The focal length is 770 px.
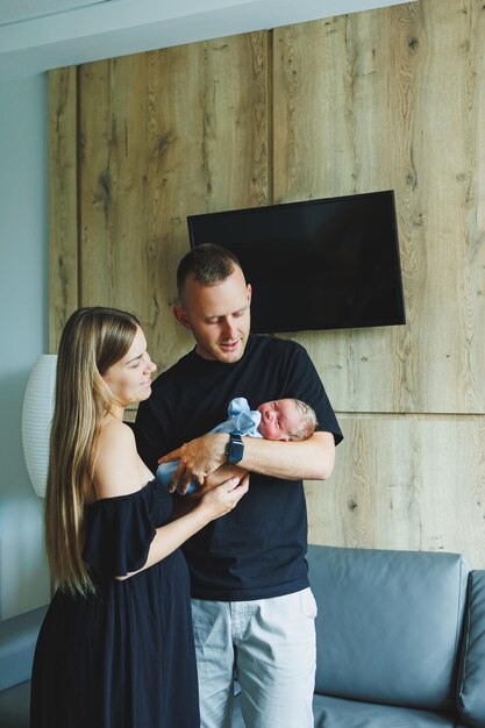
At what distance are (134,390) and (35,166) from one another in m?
2.36

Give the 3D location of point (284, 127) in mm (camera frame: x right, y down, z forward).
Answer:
(169, -957, 3115)

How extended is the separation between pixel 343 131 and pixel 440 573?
1692 millimetres

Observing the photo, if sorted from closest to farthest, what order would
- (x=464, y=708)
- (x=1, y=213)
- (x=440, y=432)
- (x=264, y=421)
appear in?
(x=264, y=421) < (x=464, y=708) < (x=440, y=432) < (x=1, y=213)

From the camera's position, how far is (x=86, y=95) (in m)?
3.51

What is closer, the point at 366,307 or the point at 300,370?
the point at 300,370

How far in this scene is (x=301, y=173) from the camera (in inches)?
122

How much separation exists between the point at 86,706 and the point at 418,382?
174 centimetres

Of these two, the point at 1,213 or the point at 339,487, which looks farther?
the point at 1,213

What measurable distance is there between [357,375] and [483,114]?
41.6 inches

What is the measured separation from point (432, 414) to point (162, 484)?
1426 millimetres

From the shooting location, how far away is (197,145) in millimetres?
3289

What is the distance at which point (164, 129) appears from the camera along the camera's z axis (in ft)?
11.0

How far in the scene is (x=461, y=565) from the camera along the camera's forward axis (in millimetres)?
2646

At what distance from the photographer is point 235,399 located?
183 cm

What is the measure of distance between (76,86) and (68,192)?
48cm

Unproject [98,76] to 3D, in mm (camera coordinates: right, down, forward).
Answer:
(-653, -1303, 3488)

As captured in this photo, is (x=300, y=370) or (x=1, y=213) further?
(x=1, y=213)

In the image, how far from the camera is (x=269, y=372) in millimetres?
1937

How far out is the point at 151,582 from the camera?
1693 mm

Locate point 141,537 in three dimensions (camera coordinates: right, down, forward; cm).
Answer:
(-21, 36, 159)

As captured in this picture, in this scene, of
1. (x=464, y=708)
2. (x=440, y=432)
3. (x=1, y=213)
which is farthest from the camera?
(x=1, y=213)

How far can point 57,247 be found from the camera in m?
3.57
